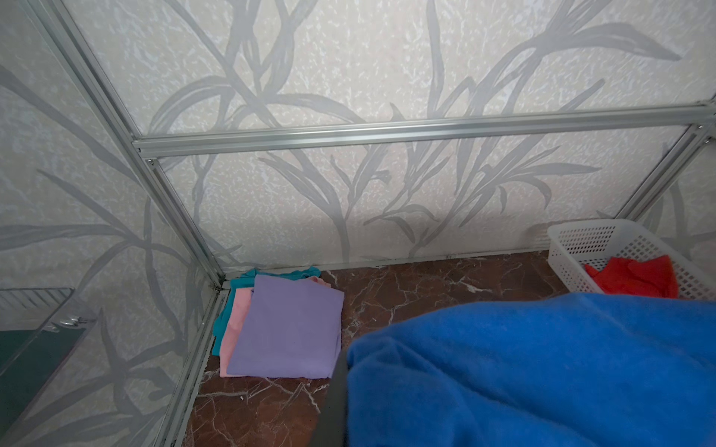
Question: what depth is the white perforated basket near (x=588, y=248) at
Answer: About 73.2 cm from the camera.

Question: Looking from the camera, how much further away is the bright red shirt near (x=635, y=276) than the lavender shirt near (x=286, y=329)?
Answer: By about 10.1 cm.

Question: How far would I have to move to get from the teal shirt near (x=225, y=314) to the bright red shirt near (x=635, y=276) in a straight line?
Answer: Somewhere around 106.5 cm.

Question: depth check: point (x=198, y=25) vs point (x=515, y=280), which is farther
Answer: Point (x=515, y=280) sits farther back.

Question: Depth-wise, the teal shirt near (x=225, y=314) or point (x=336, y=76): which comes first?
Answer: Point (x=336, y=76) is nearer.

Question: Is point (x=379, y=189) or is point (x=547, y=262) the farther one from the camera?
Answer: point (x=547, y=262)

